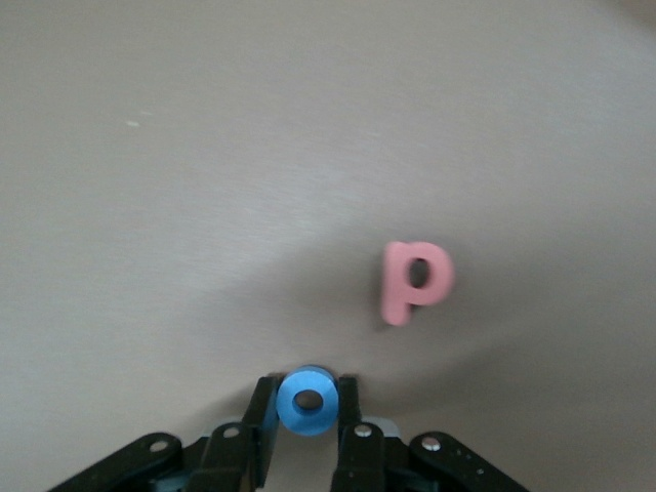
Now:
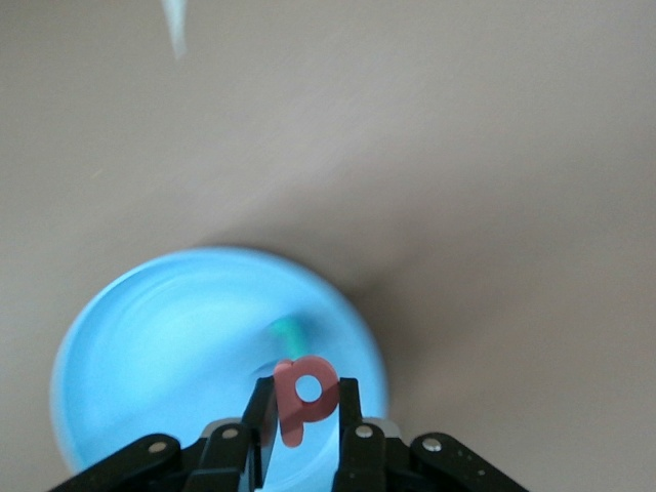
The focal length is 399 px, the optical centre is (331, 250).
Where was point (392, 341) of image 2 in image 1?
out of view
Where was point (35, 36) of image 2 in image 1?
out of view
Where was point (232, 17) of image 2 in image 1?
out of view
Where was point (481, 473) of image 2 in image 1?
on the gripper
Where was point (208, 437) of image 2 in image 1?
on the gripper
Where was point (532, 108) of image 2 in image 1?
[92, 362]
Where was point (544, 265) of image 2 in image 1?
out of view
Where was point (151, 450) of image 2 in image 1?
on the gripper
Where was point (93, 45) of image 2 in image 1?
out of view
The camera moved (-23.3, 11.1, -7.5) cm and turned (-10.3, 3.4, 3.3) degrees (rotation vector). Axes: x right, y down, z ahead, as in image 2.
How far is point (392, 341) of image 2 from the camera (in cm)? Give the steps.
Same point in image 1: out of view, so can't triangulate
Depth by eye ≈ 26.3 cm
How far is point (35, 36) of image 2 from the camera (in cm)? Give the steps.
Same point in image 1: out of view, so can't triangulate
Depth by eye ≈ 22.9 cm
